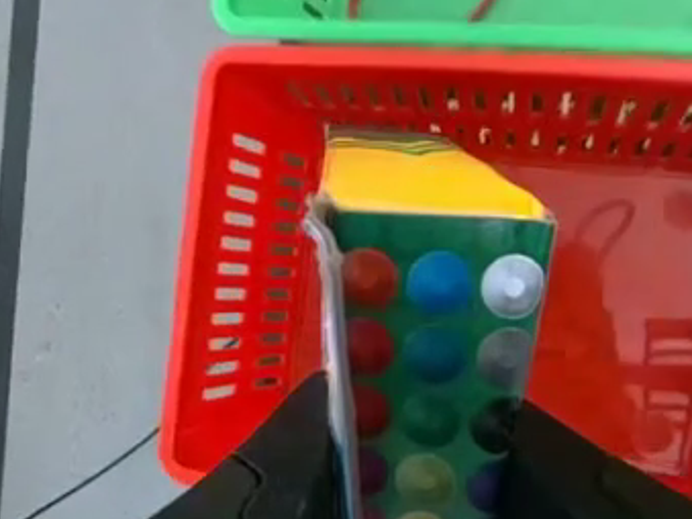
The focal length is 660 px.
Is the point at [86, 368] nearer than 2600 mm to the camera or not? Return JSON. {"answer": true}
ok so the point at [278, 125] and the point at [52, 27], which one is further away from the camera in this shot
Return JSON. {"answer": "point at [52, 27]"}
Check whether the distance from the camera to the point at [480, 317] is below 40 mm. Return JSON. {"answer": false}
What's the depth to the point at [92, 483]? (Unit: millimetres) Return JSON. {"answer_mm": 1375}
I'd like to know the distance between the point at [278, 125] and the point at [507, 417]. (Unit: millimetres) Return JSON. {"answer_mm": 132}
